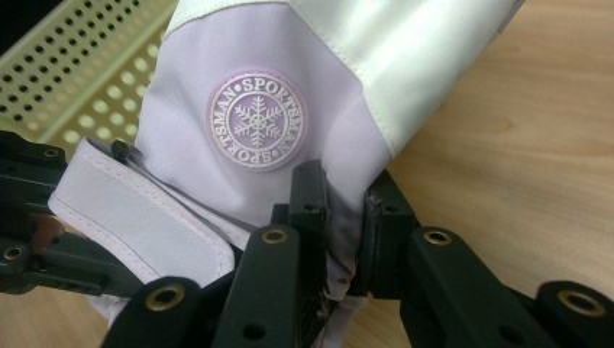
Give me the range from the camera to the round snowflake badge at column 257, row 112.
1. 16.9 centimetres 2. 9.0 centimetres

2

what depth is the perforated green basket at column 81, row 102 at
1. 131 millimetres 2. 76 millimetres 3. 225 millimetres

3

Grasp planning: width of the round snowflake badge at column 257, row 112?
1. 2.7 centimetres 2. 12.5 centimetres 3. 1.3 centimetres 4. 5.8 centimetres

1

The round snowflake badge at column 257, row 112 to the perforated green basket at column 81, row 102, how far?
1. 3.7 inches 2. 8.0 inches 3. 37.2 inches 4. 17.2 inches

2

